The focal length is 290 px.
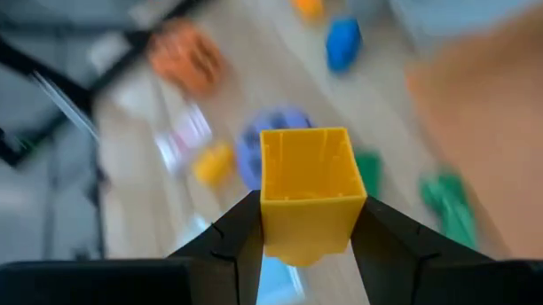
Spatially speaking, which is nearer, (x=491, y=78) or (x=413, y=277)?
(x=413, y=277)

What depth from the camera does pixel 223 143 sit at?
1.389 ft

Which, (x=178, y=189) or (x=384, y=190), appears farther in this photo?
(x=178, y=189)

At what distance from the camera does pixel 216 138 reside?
43.3 cm

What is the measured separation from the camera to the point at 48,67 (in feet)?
1.910

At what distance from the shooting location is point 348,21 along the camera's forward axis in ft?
1.159

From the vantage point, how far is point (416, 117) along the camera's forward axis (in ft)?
0.991

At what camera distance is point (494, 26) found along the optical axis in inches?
10.04

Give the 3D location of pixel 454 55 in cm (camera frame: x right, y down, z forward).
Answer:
(17.9, -9.5, 27.3)

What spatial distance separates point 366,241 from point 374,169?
0.219m

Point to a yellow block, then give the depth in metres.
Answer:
(309, 191), 0.112 metres

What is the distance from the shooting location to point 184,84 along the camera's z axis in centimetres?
46.3

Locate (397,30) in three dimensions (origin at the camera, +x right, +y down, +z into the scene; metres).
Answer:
(0.158, -0.152, 0.351)

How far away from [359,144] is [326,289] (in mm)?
157

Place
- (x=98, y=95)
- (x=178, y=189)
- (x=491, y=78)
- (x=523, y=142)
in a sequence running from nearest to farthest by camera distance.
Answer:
(x=523, y=142) → (x=491, y=78) → (x=178, y=189) → (x=98, y=95)

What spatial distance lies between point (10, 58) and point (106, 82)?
0.521 feet

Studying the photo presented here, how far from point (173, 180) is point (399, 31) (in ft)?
1.244

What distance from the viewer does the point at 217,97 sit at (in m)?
0.467
